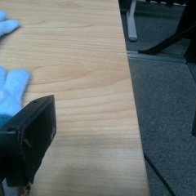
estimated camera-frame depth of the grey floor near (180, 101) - 1008 millimetres
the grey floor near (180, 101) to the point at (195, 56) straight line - 429 millimetres
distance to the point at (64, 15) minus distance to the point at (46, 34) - 39 millimetres
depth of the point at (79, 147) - 125 millimetres
